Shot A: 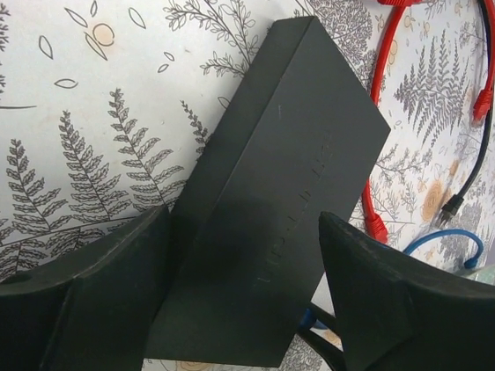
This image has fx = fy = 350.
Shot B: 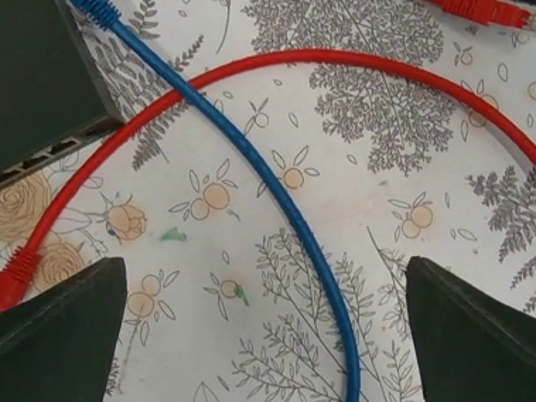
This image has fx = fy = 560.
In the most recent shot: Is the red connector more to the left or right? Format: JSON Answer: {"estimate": "left"}
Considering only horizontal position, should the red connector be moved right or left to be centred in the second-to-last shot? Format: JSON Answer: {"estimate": "left"}
